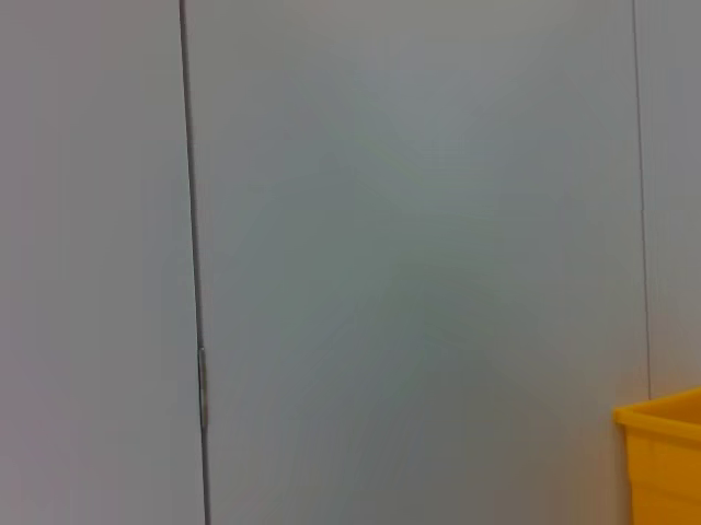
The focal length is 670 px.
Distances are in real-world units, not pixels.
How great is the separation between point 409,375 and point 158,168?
21.3 cm

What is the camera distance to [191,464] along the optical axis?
380mm

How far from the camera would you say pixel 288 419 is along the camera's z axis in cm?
41.0

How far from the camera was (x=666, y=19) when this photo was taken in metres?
0.602

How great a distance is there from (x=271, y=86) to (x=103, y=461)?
9.18 inches

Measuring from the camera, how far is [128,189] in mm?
363

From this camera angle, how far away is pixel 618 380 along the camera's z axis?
22.31 inches

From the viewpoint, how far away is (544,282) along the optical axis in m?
0.523

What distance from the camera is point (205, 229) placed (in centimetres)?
38.4

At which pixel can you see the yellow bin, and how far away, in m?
[663, 461], 0.533 m

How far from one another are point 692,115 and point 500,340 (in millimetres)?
311

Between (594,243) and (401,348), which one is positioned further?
(594,243)

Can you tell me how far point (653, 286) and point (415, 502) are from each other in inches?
11.73

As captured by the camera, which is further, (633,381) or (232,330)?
(633,381)

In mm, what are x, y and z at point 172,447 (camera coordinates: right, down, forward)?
(-95, 102, 375)

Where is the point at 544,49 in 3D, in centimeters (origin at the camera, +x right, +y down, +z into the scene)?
(15.7, -16.8, 52.3)

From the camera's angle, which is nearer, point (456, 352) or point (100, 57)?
point (100, 57)

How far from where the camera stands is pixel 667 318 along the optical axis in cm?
60.3
